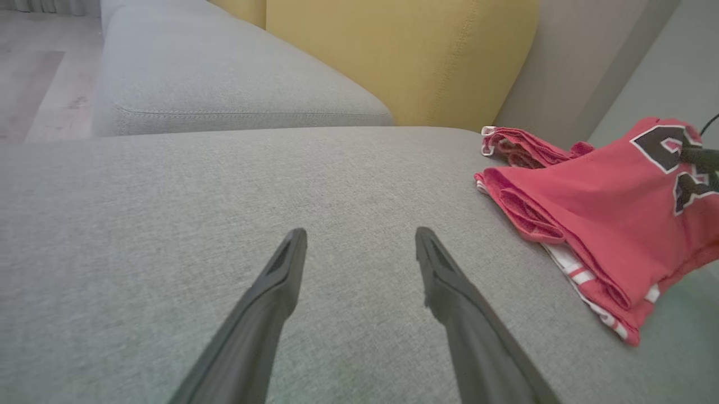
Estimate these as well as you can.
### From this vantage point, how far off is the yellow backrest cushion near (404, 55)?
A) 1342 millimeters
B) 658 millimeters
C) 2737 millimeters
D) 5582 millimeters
B

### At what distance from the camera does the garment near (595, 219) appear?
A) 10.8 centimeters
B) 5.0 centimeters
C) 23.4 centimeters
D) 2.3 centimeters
C

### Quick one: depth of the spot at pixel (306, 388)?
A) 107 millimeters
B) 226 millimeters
A

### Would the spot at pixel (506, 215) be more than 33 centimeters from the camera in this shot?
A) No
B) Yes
A

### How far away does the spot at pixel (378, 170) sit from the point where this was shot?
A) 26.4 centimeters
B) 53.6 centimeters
A

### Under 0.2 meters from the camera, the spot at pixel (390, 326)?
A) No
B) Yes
B

